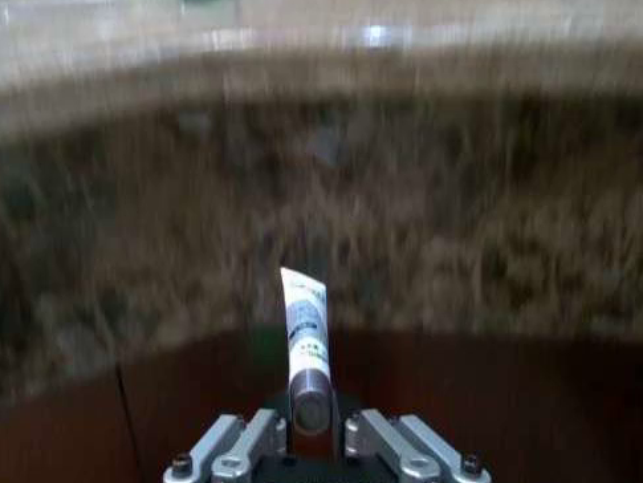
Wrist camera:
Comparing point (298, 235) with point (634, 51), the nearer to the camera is point (634, 51).
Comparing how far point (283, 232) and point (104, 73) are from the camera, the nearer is point (104, 73).
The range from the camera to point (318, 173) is 37.4 cm.
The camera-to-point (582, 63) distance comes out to 24.2 cm.
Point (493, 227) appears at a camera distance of 38.0 cm.
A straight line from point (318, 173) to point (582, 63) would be 19.5 cm long.
